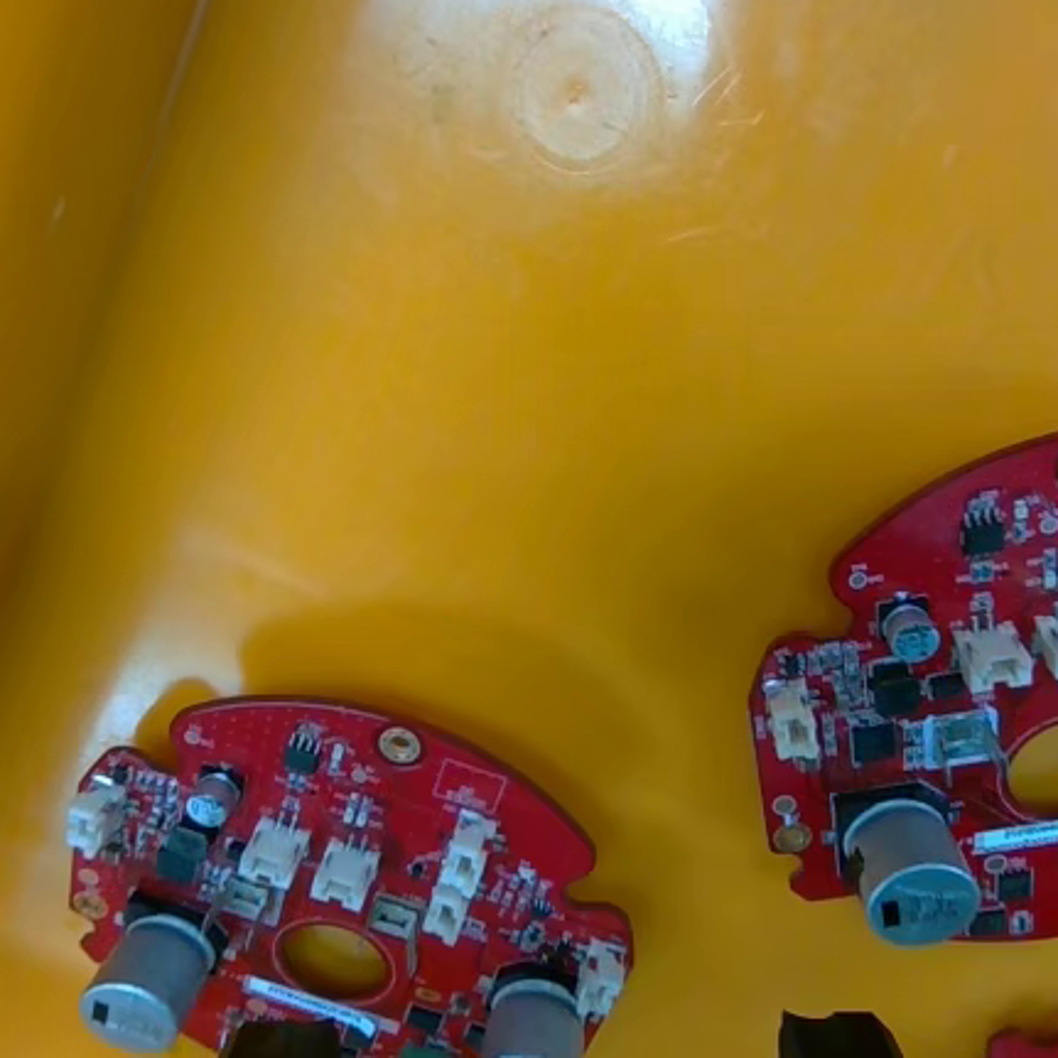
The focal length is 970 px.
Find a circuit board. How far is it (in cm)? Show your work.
Location: (447, 870)
Edges: (75, 805), (620, 987)
Apparent span = √((620 - 75)² + (987 - 805)²) = 575 px
True span ≈ 8.7 cm
Distance from the camera = focal length · true span / apparent span = 970 · 8.7 / 575 = 14.7 cm
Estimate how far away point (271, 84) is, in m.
0.12
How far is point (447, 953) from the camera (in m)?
0.16
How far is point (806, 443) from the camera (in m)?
0.14
